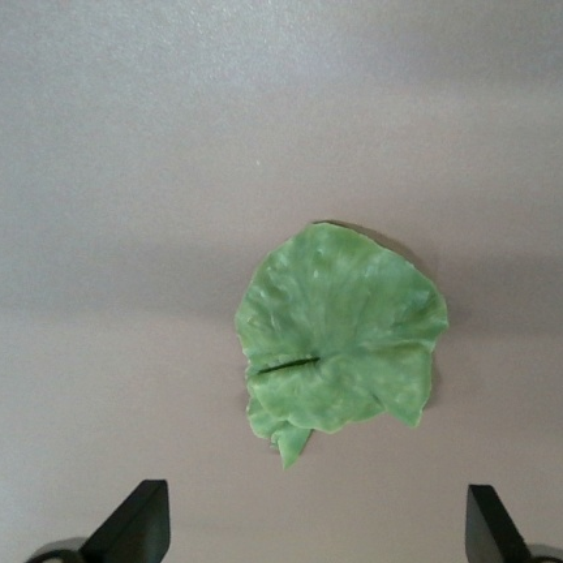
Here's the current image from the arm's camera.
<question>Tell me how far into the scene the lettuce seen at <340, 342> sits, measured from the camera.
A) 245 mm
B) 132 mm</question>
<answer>A)</answer>
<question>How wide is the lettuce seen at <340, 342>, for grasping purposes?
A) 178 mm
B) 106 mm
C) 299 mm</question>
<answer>B)</answer>
